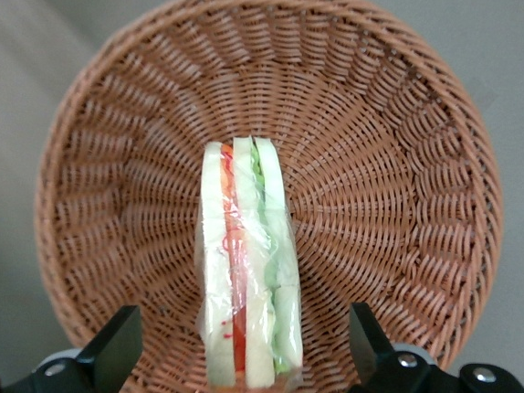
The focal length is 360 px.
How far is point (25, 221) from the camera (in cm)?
28.6
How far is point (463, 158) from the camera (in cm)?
21.8
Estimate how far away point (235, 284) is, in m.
0.176
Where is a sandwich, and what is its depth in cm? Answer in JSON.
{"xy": [246, 270], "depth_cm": 17.9}
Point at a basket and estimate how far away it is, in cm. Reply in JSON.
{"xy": [413, 109], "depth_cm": 23.2}
